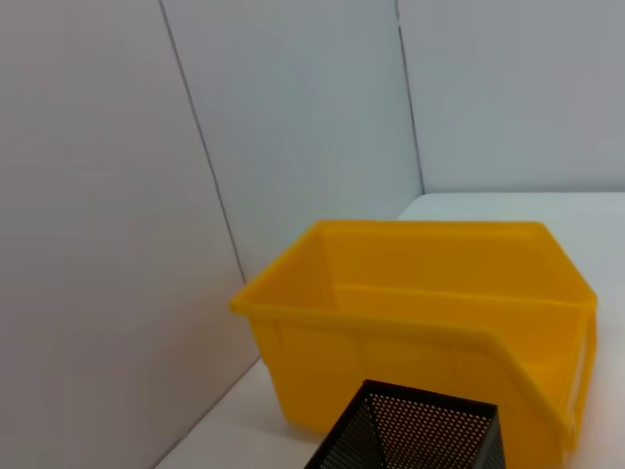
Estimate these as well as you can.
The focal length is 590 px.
foreground pick, the spot at pixel [339, 75] vs the spot at pixel [116, 334] = spot at pixel [116, 334]
foreground pick, the spot at pixel [438, 389] vs the spot at pixel [552, 217] = spot at pixel [438, 389]
the spot at pixel [339, 75] to the spot at pixel [531, 112] dist (centimetres) = 25.2
